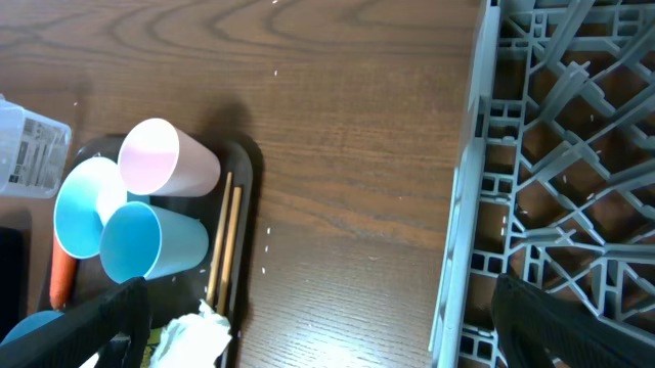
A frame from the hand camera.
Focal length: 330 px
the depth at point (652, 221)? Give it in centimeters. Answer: 24.5 centimeters
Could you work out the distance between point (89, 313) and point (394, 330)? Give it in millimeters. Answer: 279 millimeters
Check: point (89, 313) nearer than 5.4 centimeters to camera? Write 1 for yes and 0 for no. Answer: 0
